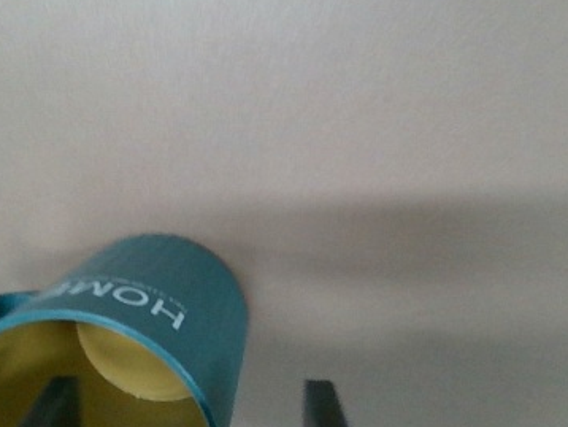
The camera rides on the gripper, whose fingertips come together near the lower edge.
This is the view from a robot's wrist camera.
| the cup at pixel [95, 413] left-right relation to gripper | Left |
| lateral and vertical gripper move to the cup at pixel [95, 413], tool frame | Left by 4.2 centimetres and down by 3.5 centimetres |
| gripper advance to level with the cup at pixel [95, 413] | 6.7 centimetres |
